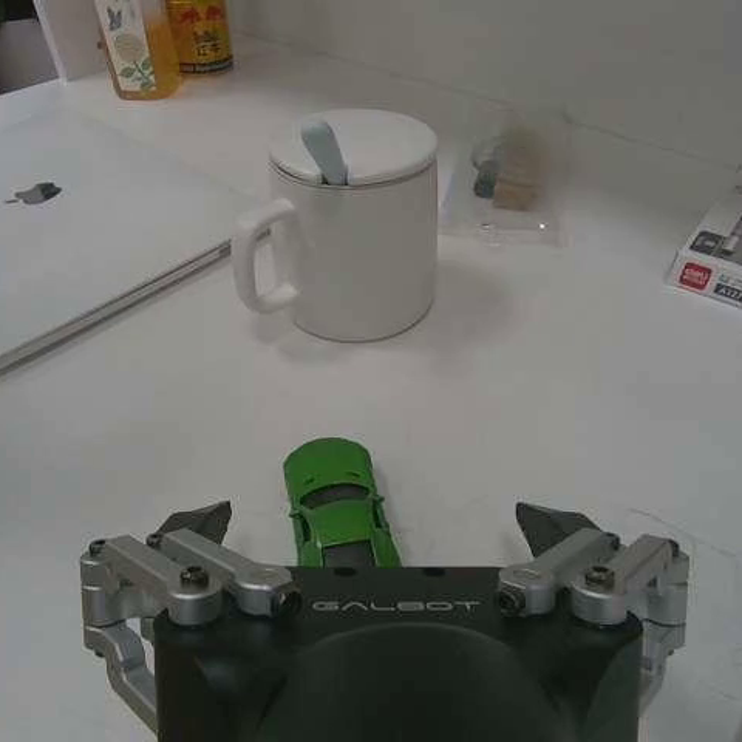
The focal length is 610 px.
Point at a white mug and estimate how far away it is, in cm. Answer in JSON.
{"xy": [354, 238], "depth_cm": 29.3}
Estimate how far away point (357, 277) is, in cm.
30.7
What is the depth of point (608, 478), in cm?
26.7
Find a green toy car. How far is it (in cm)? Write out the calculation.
Location: (337, 510)
Edges: (291, 514), (381, 498)
Size in pixels = √((381 - 291)² + (514 - 498)²) = 91 px
True size ≈ 3.5 cm
Distance = focal length × true size / size in pixels = 610 × 3.5 / 91 = 23.5 cm
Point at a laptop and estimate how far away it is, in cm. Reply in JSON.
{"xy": [20, 232], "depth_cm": 41.4}
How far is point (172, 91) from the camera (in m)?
0.63
